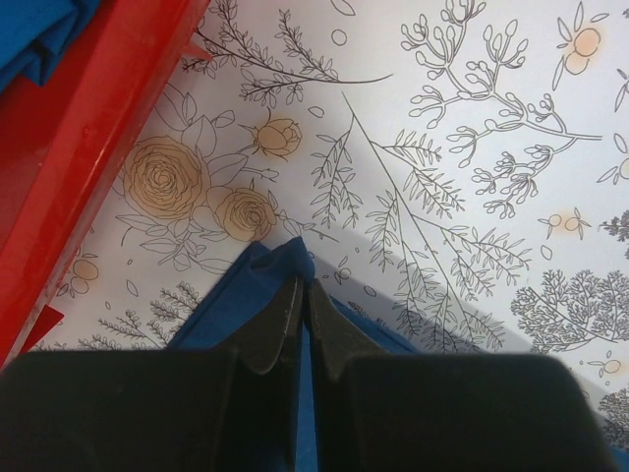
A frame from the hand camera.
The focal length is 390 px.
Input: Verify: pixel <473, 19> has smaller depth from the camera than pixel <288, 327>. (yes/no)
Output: no
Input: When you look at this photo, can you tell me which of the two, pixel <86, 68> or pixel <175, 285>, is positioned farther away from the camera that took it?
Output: pixel <175, 285>
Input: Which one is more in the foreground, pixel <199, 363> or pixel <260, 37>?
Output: pixel <199, 363>
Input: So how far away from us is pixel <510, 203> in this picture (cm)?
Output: 18.1
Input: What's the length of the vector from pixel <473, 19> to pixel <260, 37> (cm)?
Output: 8.6
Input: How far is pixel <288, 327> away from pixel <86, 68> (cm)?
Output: 7.7
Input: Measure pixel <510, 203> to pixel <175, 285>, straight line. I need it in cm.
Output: 16.9
